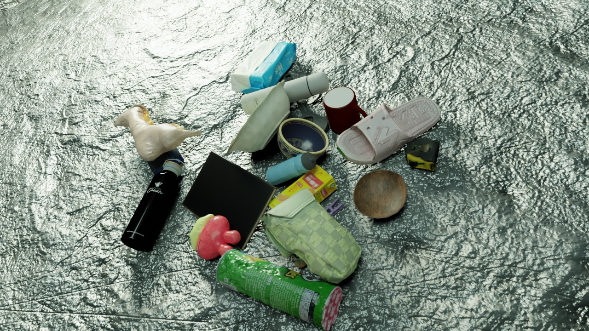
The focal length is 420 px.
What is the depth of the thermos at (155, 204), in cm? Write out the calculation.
Opposite edges: (178, 159), (133, 249)
True size parallel to the image plane ≈ 22.7 cm
Size in pixels = √((178 − 133)² + (249 − 159)²) = 101 px
Depth = focal length × true size ÷ size in pixels = 420 × 22.7 ÷ 101 = 94.4 cm
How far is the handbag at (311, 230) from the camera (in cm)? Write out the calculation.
Opposite edges: (277, 204), (347, 277)
True size parallel to the image plane ≈ 17.9 cm
Size in pixels = √((347 − 277)² + (277 − 204)²) = 101 px
Depth = focal length × true size ÷ size in pixels = 420 × 17.9 ÷ 101 = 74.4 cm
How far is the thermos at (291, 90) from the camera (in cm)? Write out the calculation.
Opposite edges: (242, 106), (328, 80)
True size parallel to the image plane ≈ 22.4 cm
Size in pixels = √((328 − 242)² + (106 − 80)²) = 90 px
Depth = focal length × true size ÷ size in pixels = 420 × 22.4 ÷ 90 = 104.5 cm
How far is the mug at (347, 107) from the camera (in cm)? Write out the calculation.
Opposite edges: (331, 89), (352, 126)
True size parallel to the image plane ≈ 9.5 cm
Size in pixels = √((352 − 331)² + (126 − 89)²) = 43 px
Depth = focal length × true size ÷ size in pixels = 420 × 9.5 ÷ 43 = 92.8 cm
